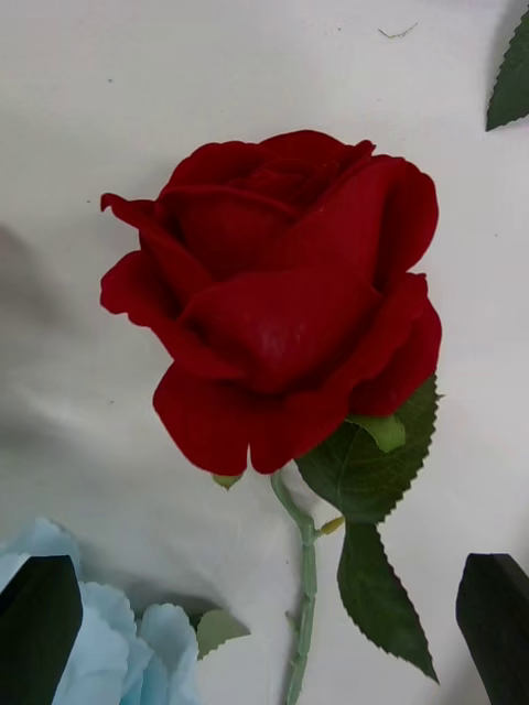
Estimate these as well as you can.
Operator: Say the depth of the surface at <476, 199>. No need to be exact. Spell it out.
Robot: fifteen centimetres
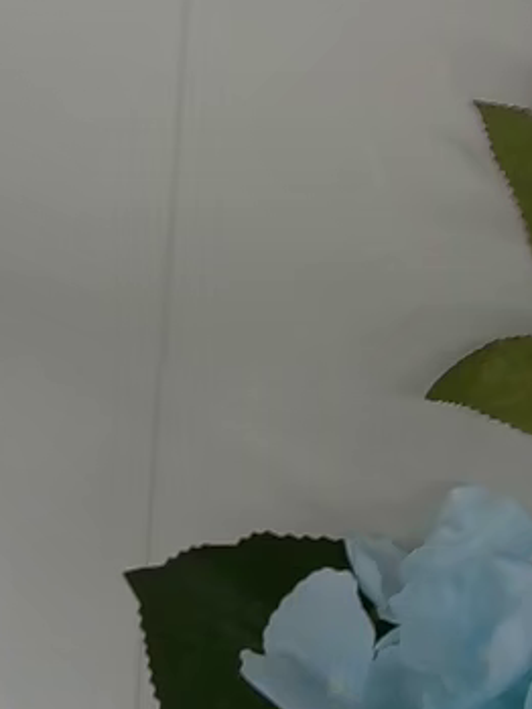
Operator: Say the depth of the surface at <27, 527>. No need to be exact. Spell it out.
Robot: thirty-five centimetres
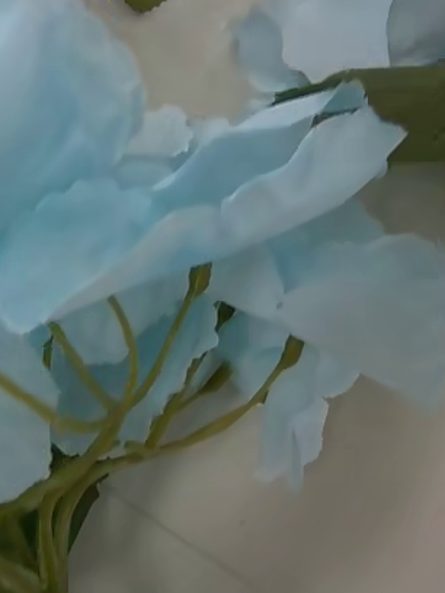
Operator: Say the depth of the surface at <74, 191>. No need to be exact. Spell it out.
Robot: eight centimetres
